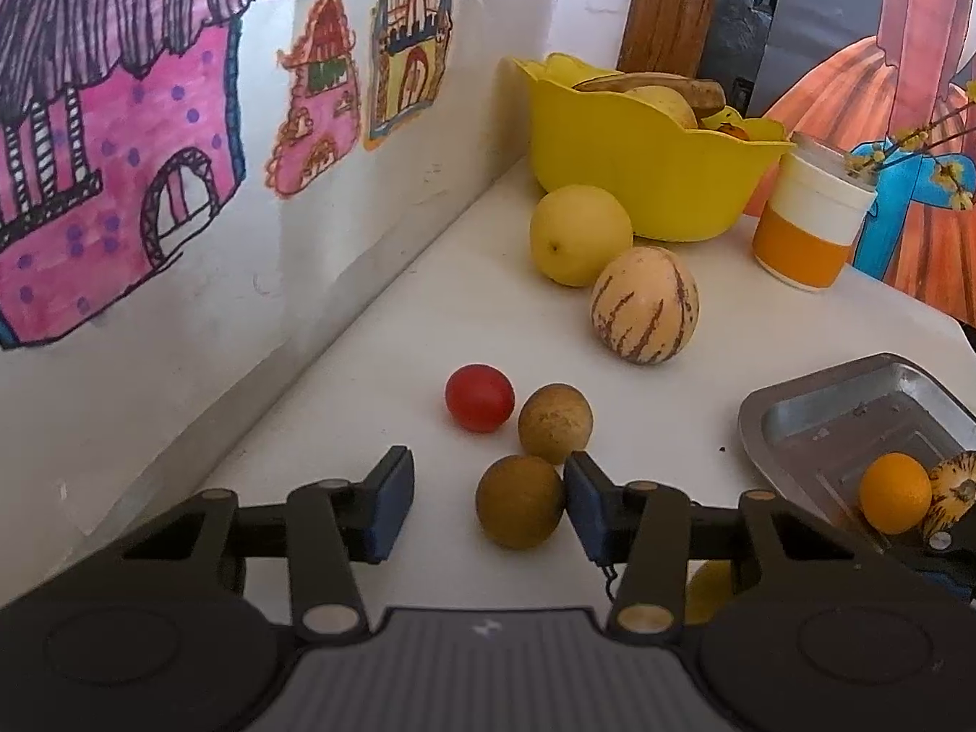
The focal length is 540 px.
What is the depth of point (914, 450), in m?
0.23
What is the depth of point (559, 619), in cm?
6.0
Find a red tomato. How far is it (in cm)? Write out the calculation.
Pixel: (478, 398)
Edge pixels: (444, 399), (515, 399)
Size in the image = 515 - 444 = 71 px
Actual size ~ 2.5 cm
Distance = focal length * actual size / size in the image = 540 * 2.5 / 71 = 19.0 cm
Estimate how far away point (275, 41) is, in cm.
11.2
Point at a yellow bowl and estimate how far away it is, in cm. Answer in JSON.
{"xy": [643, 173], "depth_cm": 31.1}
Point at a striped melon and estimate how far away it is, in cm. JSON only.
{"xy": [645, 307], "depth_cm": 22.8}
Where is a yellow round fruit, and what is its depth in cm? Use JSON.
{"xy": [580, 234], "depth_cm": 26.6}
